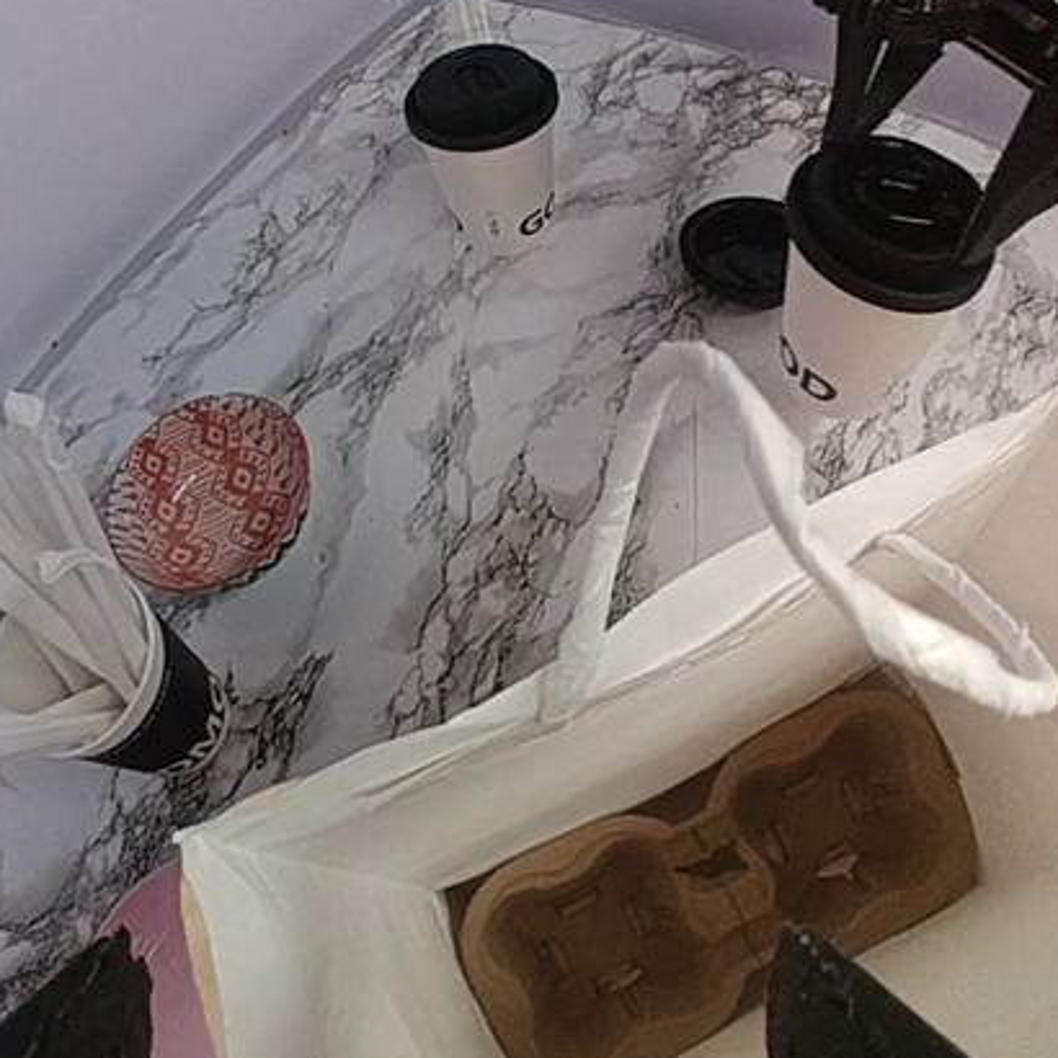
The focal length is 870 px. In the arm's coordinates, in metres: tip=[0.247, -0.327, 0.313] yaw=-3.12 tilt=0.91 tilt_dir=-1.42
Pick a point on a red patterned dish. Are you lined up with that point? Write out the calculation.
Red patterned dish: pixel (210, 491)
Going straight down, the gripper lands at: (570, 955)
Error right in the image ≈ -0.190 m
Error up in the image ≈ 0.253 m
Image right, in the arm's axes = (cos(yaw), sin(yaw)) = (cos(-3.12), sin(-3.12)) = (-1.000, -0.022)
Image up, in the arm's axes = (-sin(yaw), cos(yaw)) = (0.022, -1.000)
Move = error right · image right + error up · image up = -0.190 · (-1.000, -0.022) + 0.253 · (0.022, -1.000) = (0.196, -0.249) m
Target = tip + move = (0.247, -0.327) + (0.196, -0.249) = (0.443, -0.576) m
Length of the move = √(0.196² + (-0.249)²) = 0.317 m
Lined up (within 0.02 m)? 0.317 ≥ 0.02, so no
